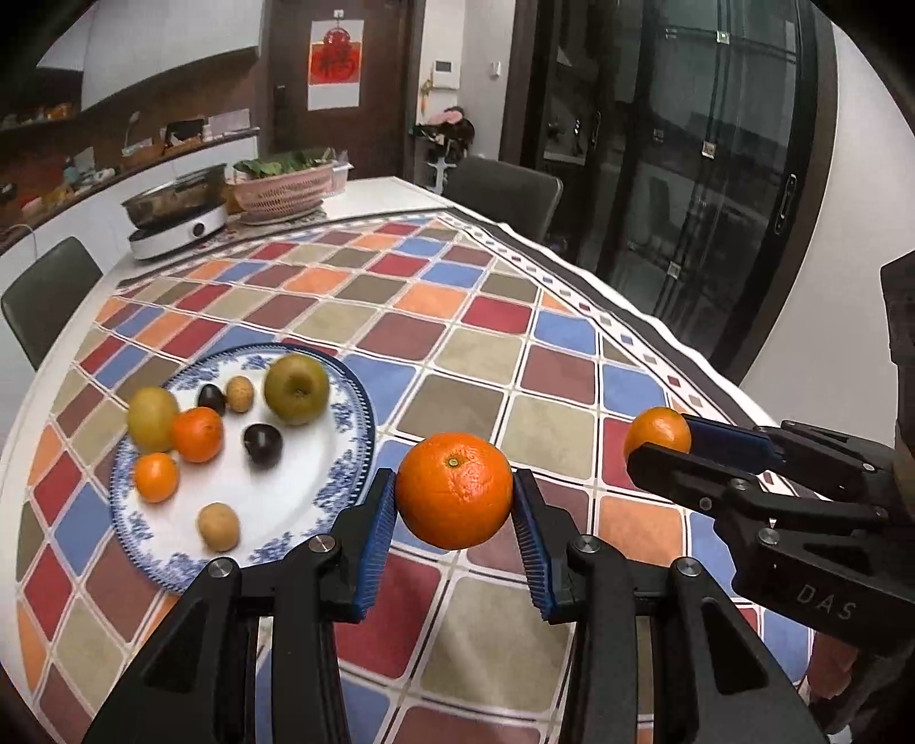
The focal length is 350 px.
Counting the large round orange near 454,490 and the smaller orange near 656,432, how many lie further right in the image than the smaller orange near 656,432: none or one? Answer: none
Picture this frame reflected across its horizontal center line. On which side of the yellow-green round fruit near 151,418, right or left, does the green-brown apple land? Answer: right
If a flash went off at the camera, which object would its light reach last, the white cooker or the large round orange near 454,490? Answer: the white cooker
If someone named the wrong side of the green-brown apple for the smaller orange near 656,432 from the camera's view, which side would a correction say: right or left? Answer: right
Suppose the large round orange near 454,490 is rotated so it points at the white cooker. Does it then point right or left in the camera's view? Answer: left
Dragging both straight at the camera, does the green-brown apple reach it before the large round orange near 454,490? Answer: no
